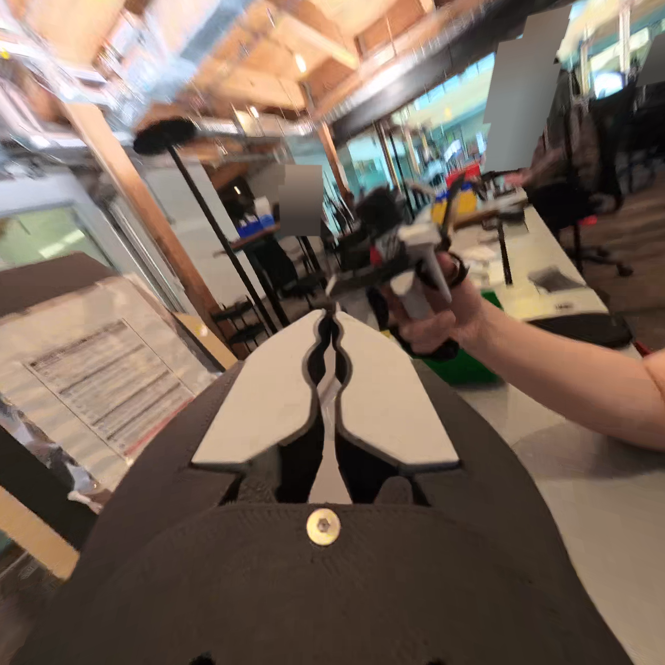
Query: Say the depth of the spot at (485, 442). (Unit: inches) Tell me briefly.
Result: Depth: 2.7 inches.
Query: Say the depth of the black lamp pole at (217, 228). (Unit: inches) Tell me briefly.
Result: Depth: 78.0 inches.
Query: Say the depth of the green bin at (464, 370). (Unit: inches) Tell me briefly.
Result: Depth: 20.8 inches.
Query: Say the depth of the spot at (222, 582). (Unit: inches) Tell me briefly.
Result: Depth: 1.7 inches.
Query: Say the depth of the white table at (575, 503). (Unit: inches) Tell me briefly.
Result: Depth: 12.4 inches.
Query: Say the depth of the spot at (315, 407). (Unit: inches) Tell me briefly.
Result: Depth: 3.1 inches.
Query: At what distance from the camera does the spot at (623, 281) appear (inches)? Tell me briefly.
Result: 70.2 inches from the camera.
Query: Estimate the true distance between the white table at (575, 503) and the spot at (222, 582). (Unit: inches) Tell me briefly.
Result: Just about 16.8 inches.
